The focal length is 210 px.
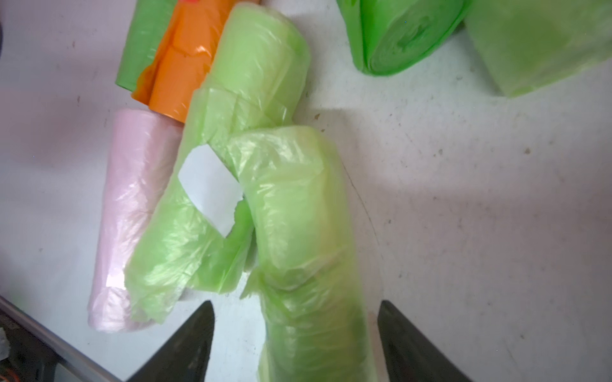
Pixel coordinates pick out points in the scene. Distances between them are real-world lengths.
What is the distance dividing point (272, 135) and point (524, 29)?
99 millimetres

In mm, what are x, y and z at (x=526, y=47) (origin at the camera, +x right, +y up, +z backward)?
(83, 48, -76)

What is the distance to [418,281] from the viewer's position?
0.372 feet

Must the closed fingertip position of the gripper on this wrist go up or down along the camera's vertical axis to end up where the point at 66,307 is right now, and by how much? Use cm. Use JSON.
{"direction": "down", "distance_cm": 6.4}

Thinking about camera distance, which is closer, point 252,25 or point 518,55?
point 518,55

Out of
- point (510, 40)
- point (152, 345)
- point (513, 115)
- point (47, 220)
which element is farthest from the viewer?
point (47, 220)

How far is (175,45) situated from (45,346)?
32.8 cm

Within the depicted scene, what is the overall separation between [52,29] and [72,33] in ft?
0.155

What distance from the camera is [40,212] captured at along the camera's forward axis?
0.249 metres

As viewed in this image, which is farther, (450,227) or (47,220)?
(47,220)

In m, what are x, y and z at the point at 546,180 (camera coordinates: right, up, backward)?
(0.114, 0.004, -0.097)

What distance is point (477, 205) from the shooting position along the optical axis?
4.16 inches

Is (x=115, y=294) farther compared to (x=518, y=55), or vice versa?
(x=115, y=294)

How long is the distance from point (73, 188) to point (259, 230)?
0.842 feet

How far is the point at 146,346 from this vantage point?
0.601 feet

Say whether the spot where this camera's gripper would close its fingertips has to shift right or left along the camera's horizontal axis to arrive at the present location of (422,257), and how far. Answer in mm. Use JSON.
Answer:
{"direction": "right", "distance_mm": 67}

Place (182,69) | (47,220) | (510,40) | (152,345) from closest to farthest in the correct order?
(510,40)
(182,69)
(152,345)
(47,220)

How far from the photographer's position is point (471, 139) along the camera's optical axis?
108 millimetres

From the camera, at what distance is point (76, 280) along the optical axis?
0.724 ft

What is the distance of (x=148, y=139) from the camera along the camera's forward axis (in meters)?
0.132

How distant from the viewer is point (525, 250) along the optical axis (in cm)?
9.9

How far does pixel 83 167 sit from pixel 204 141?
210 millimetres

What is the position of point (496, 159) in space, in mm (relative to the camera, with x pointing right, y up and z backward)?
(98, 14, -104)

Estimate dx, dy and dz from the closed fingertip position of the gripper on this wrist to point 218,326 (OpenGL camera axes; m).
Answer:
(-0.057, -0.042, -0.063)

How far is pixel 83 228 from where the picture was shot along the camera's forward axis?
21.9cm

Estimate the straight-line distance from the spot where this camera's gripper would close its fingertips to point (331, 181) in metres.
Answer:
0.057

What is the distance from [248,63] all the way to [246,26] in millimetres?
16
